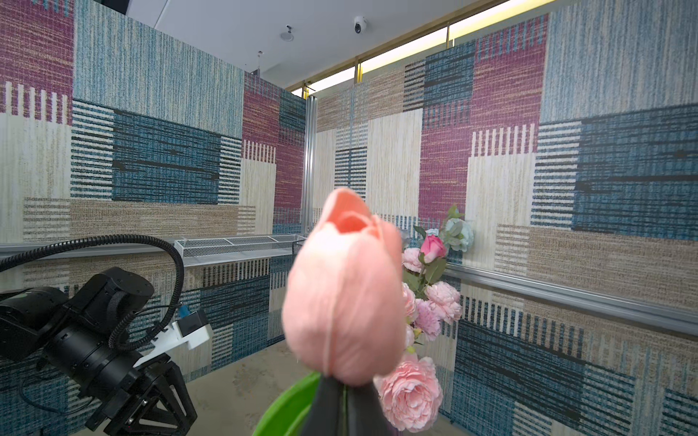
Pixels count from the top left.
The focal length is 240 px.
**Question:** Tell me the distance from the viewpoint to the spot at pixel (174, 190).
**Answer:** About 72.0 centimeters

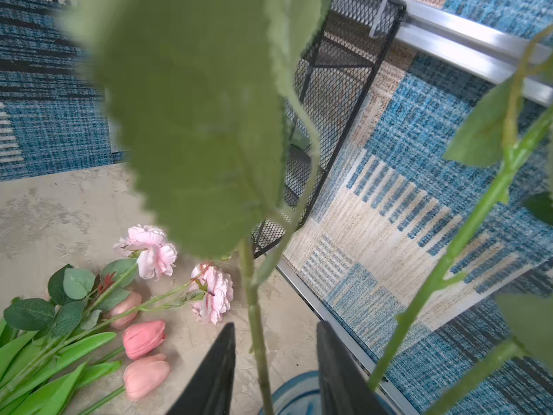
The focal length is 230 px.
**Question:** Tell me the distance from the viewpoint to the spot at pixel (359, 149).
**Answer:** About 33.2 centimeters

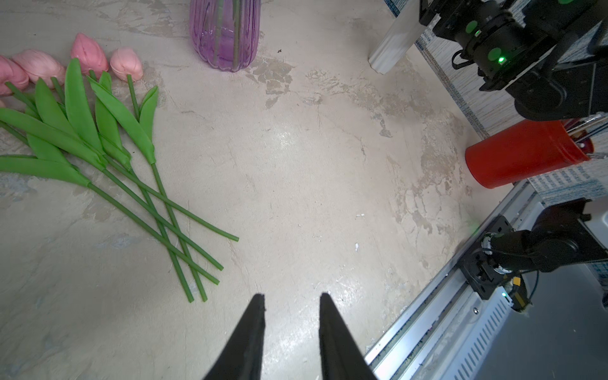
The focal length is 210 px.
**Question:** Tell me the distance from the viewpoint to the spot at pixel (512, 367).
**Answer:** About 34.7 centimeters

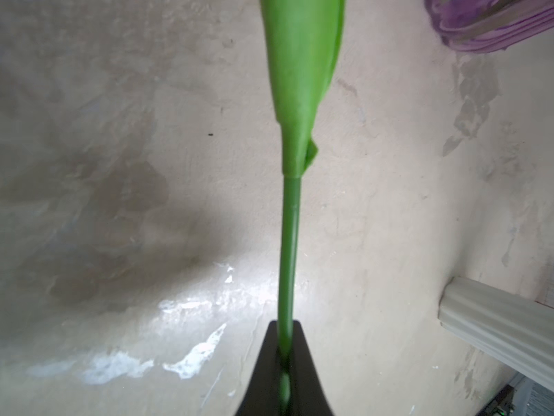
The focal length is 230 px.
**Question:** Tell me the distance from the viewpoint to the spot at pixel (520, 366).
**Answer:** About 19.2 centimeters

